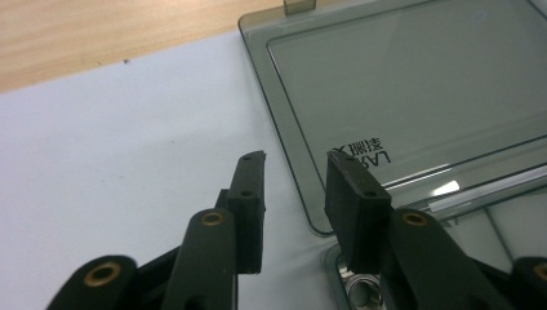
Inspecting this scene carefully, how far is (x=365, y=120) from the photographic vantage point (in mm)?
163

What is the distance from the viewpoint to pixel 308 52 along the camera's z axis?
174 millimetres

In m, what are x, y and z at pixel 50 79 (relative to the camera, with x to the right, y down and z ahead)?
(-0.154, -0.053, 0.193)

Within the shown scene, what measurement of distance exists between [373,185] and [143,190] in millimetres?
125

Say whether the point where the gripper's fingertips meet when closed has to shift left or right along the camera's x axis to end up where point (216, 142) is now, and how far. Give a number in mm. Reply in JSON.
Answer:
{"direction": "left", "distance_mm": 42}

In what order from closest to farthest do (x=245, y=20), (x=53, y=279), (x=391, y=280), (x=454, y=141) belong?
(x=391, y=280), (x=53, y=279), (x=454, y=141), (x=245, y=20)

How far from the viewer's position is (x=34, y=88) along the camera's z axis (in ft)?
0.557

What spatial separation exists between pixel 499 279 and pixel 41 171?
0.660 feet

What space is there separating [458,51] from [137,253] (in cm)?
22.5

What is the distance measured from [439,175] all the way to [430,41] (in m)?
0.088

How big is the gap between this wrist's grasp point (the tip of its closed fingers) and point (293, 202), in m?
0.042

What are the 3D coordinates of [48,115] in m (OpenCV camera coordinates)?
(-0.133, -0.023, 0.164)

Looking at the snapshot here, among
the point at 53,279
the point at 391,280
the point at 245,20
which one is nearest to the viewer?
the point at 391,280

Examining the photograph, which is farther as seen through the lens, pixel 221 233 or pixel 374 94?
pixel 374 94

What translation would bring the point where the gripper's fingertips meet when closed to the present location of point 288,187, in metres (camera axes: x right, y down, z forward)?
(-0.001, 0.010, 0.040)

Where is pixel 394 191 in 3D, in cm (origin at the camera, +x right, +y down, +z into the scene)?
(6.6, 2.0, 15.1)

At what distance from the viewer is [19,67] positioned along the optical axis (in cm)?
19.4

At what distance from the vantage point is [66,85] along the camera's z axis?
17.0cm

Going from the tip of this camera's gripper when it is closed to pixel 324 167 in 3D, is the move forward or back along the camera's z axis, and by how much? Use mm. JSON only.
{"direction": "forward", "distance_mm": 42}

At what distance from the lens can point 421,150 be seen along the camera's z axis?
158 millimetres

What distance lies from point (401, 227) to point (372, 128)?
0.107 m

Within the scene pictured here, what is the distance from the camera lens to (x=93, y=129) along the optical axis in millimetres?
162

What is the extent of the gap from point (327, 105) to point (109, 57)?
15.7 cm

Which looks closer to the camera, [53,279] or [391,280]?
[391,280]

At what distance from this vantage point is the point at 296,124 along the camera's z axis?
0.161 metres

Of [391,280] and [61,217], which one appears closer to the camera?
[391,280]

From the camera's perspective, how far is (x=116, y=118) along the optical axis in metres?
0.164
